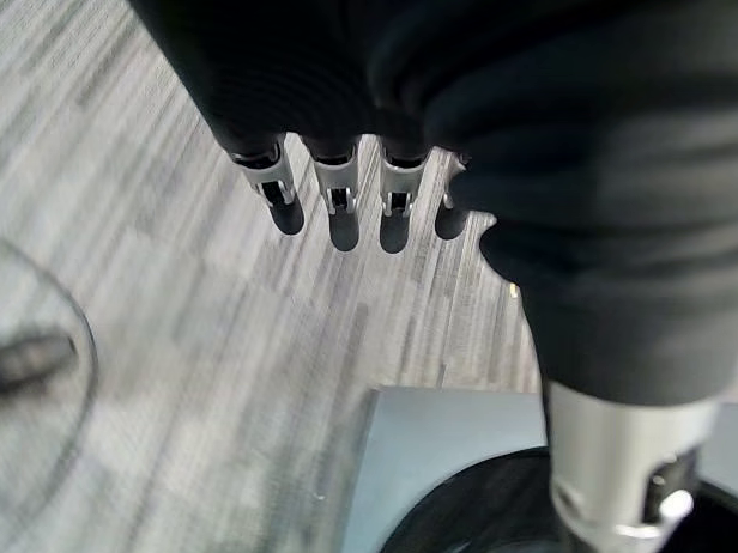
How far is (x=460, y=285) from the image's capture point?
0.851 m

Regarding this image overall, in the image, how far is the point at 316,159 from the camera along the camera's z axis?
133mm

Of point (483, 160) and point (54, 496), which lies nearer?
point (483, 160)

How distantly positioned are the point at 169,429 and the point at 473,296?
25.48 inches

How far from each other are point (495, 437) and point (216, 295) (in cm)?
43.3

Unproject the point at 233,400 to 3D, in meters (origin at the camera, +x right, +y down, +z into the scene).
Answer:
(-0.203, 0.186, 0.555)

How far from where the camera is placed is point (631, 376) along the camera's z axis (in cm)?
6.2

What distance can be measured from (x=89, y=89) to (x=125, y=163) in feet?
0.356

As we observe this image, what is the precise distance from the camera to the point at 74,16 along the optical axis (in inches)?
21.63

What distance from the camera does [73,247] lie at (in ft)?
1.633

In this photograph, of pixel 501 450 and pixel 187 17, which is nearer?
pixel 187 17

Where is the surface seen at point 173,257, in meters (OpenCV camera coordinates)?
(-0.282, -0.026, 0.552)

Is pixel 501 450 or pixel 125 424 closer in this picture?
pixel 501 450

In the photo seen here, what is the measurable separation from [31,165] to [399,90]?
0.618 meters

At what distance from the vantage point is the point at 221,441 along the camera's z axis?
1.758 feet

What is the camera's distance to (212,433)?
53.4 centimetres

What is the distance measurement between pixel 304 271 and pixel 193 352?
0.712 ft

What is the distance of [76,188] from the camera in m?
0.511

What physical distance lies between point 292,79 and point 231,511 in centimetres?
61.3

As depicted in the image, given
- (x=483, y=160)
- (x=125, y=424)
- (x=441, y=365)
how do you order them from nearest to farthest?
1. (x=483, y=160)
2. (x=125, y=424)
3. (x=441, y=365)

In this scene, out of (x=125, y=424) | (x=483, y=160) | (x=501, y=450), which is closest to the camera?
(x=483, y=160)

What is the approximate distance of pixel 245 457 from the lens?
1.795ft

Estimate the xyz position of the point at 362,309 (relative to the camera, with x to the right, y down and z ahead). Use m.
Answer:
(-0.012, 0.063, 0.703)
